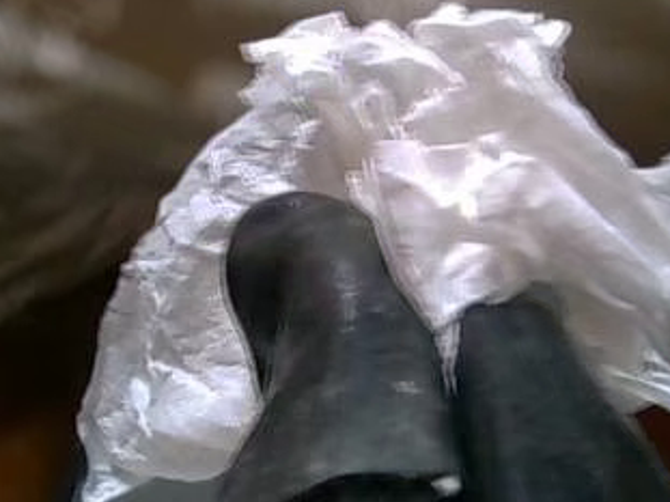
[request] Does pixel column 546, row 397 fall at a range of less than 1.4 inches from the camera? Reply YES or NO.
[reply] NO.
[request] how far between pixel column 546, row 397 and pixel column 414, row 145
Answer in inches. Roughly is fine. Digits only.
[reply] 2
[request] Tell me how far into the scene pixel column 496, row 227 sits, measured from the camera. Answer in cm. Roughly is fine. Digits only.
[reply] 9
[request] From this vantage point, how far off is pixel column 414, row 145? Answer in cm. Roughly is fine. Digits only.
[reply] 10
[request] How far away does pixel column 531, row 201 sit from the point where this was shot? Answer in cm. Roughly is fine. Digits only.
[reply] 9
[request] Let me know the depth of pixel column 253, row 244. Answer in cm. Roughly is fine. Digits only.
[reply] 9
